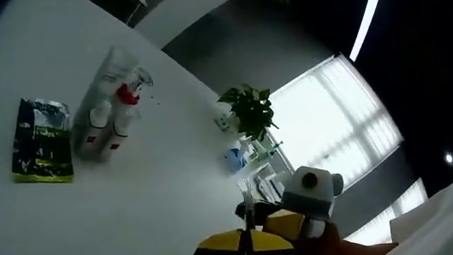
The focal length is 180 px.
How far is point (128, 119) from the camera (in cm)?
23.5
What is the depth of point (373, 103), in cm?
212.3
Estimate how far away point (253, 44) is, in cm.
262.3
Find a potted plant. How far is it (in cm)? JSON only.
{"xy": [251, 110], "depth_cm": 106.1}
